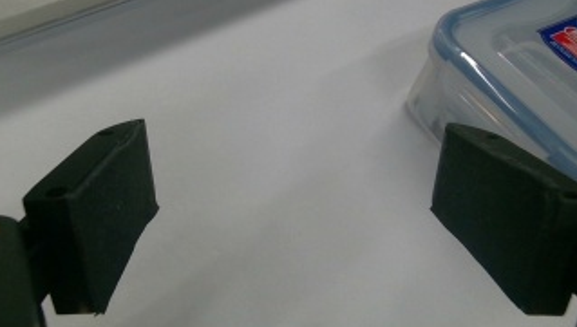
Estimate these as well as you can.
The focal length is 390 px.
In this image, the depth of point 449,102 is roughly 174 millimeters.
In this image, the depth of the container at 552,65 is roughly 158 millimeters.
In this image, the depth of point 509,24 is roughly 168 millimeters.
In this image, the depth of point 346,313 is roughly 147 millimeters.
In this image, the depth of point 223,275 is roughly 146 millimeters.
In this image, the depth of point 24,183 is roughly 150 millimeters.
